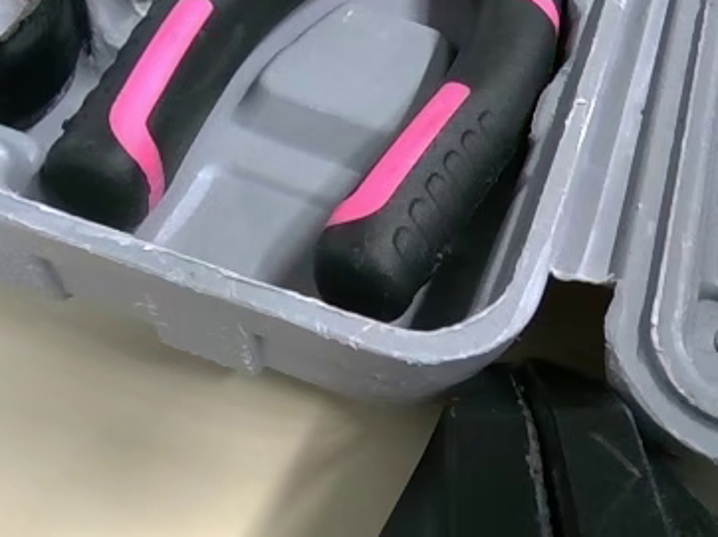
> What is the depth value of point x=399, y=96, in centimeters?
about 10.6cm
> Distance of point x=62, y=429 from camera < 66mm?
nope
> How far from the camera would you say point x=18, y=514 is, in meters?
about 0.103m
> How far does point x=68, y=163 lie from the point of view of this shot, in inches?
about 3.6in
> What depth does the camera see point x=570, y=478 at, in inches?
about 2.4in
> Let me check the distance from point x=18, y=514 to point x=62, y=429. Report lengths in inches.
about 0.5in
